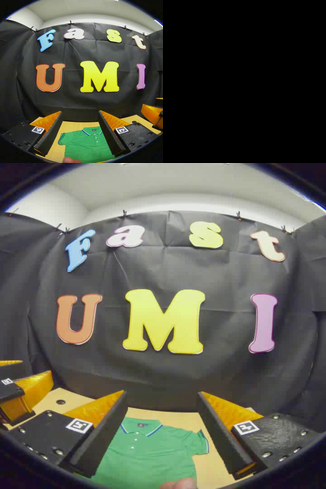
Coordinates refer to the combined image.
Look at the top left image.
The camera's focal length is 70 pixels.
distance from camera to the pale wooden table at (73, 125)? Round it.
About 50 cm.

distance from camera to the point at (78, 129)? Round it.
About 44 cm.

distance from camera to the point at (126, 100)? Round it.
About 56 cm.

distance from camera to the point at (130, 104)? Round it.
About 56 cm.

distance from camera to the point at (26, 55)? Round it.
About 56 cm.

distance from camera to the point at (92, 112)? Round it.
About 57 cm.

